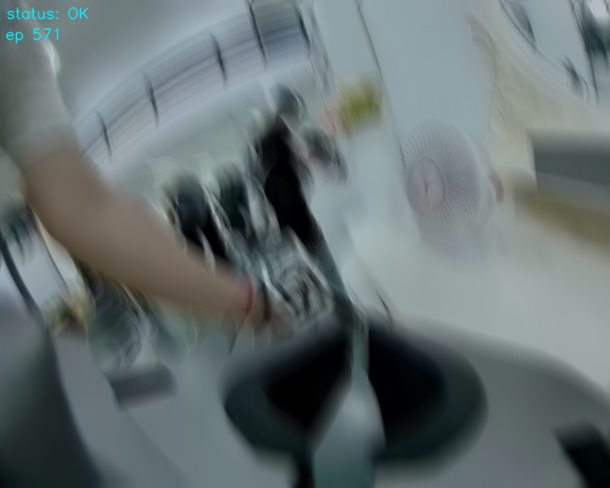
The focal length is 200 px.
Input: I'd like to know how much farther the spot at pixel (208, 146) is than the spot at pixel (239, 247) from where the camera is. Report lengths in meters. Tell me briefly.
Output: Roughly 0.88m.
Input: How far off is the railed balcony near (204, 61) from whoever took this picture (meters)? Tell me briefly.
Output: Close to 2.64m.
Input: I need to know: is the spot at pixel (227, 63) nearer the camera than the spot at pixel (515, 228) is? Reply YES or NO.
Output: NO.
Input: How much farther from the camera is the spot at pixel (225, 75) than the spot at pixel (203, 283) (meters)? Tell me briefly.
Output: 2.46m behind.
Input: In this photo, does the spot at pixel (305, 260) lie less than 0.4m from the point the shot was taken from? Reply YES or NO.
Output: YES.
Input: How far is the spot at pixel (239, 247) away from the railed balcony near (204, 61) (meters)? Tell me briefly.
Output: About 3.25m, straight-line.
